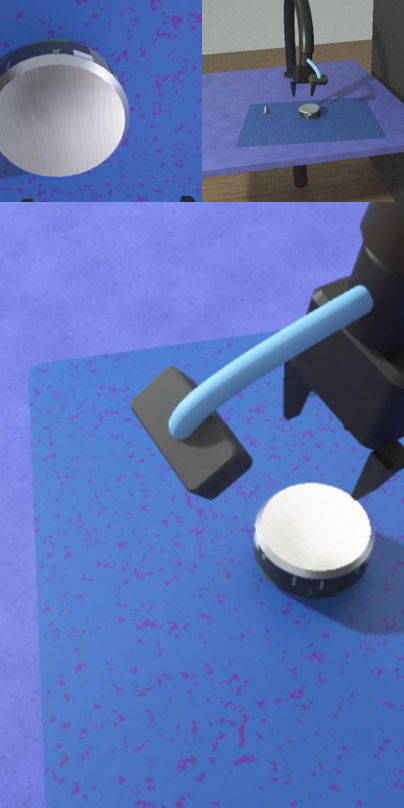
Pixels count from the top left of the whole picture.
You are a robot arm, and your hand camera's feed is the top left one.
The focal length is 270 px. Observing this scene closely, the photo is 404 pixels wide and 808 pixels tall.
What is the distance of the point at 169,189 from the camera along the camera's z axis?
25.2 centimetres

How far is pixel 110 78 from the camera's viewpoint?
153 millimetres

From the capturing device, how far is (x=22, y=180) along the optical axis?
0.218 meters

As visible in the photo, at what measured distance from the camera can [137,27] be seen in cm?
17.6

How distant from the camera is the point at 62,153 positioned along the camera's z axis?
168 millimetres

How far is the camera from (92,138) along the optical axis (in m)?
0.167

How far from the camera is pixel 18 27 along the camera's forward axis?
0.541 feet

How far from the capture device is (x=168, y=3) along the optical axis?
172mm
